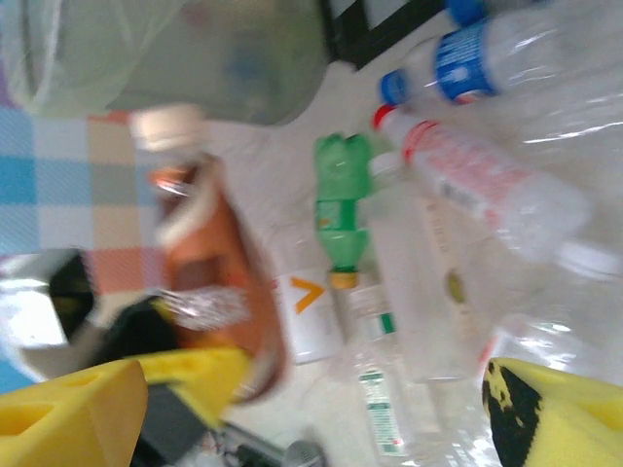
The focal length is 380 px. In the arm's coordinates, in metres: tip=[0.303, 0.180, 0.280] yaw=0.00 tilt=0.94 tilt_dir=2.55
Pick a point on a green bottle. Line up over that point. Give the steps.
Green bottle: at (341, 204)
Spot straight below the gripper: (594, 283)
Error right in the image ≈ -0.195 m
Error up in the image ≈ 0.067 m
Image right, in the arm's axes = (cos(yaw), sin(yaw)) = (cos(0.00), sin(0.00)) = (1.000, 0.000)
Image up, in the arm's axes = (-sin(yaw), cos(yaw)) = (0.000, 1.000)
Move = error right × image right + error up × image up = -0.195 × (1.000, 0.000) + 0.067 × (0.000, 1.000) = (-0.195, 0.067) m
Target = tip + move = (0.303, 0.180) + (-0.195, 0.067) = (0.108, 0.247) m
Length of the move = √((-0.195)² + 0.067²) = 0.206 m
Lined up already (within 0.02 m)? 0.206 ≥ 0.02, so no
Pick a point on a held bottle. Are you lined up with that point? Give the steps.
Held bottle: at (209, 282)
Spot straight below the gripper: (594, 283)
Error right in the image ≈ -0.107 m
Error up in the image ≈ 0.012 m
Image right, in the arm's axes = (cos(yaw), sin(yaw)) = (cos(0.00), sin(0.00)) = (1.000, 0.000)
Image up, in the arm's axes = (-sin(yaw), cos(yaw)) = (0.000, 1.000)
Move = error right × image right + error up × image up = -0.107 × (1.000, 0.000) + 0.012 × (0.000, 1.000) = (-0.107, 0.012) m
Target = tip + move = (0.303, 0.180) + (-0.107, 0.012) = (0.196, 0.192) m
Length of the move = √((-0.107)² + 0.012²) = 0.108 m
Lined up (within 0.02 m)? 0.108 ≥ 0.02, so no
